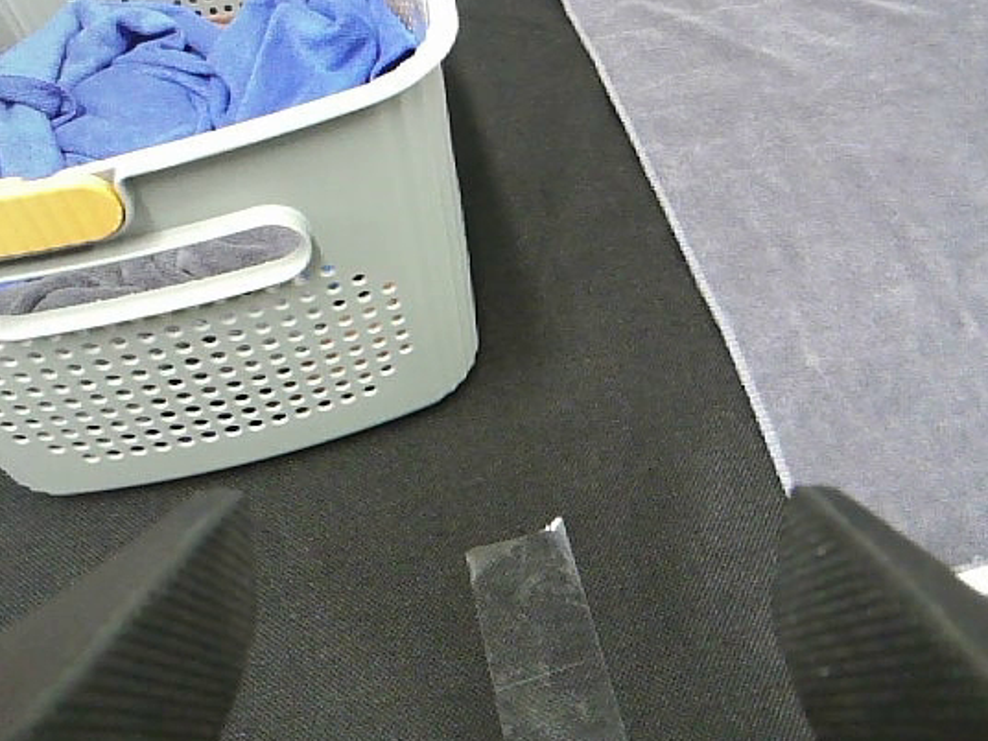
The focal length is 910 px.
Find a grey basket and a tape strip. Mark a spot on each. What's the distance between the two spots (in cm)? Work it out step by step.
Grey basket: at (222, 356), depth ≈ 36.0 cm
Tape strip: at (550, 657), depth ≈ 35.4 cm
Gap in the image plane ≈ 17.4 cm
Depth gap = 36.0 - 35.4 = 0.6 cm
Straight-line distance = sqrt(gap in the image plane^2 + depth gap^2) = sqrt(17.4^2 + 0.6^2) = 17.4 cm
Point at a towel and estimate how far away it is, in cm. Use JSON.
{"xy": [867, 225], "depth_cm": 48.8}
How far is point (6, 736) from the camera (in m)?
0.066
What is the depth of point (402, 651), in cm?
36.2
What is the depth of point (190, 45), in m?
0.531
